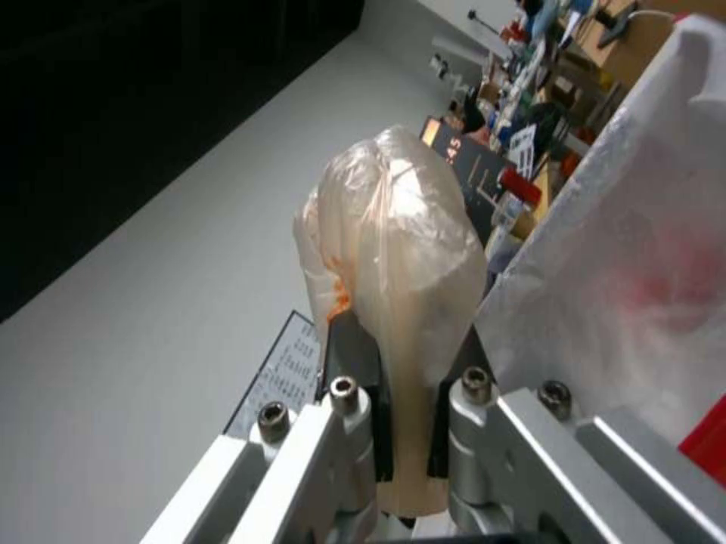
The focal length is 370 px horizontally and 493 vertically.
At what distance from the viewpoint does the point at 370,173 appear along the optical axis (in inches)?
4.79

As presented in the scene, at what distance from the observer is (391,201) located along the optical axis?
11.6cm

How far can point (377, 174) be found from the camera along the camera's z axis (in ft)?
0.397

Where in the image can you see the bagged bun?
(394, 242)
